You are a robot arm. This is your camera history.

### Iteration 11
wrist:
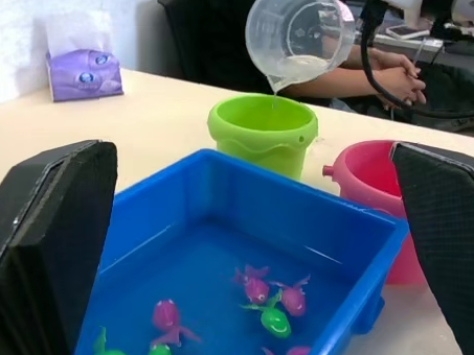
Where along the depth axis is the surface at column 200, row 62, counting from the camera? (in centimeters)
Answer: 91.8 cm

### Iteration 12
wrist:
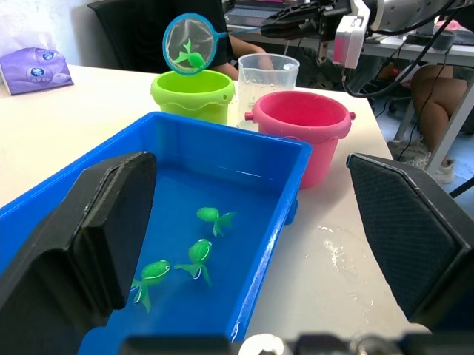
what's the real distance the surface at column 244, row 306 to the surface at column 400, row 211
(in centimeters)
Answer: 10.5 cm
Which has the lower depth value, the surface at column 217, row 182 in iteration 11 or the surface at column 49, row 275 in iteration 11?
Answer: the surface at column 49, row 275 in iteration 11
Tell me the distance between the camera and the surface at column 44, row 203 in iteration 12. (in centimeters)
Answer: 22.6 cm
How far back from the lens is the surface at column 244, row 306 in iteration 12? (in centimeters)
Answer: 14.9 cm
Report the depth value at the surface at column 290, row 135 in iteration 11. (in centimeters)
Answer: 37.7 cm
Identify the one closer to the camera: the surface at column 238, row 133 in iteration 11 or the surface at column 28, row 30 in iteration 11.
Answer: the surface at column 238, row 133 in iteration 11
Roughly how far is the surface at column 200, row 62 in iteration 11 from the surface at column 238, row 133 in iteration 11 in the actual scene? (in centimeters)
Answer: 58.6 cm
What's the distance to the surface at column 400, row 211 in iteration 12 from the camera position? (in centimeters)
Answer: 7.0 cm
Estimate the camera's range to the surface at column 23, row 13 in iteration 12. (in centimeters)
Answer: 57.7 cm
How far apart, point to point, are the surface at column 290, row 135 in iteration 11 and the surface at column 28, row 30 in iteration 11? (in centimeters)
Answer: 55.5 cm
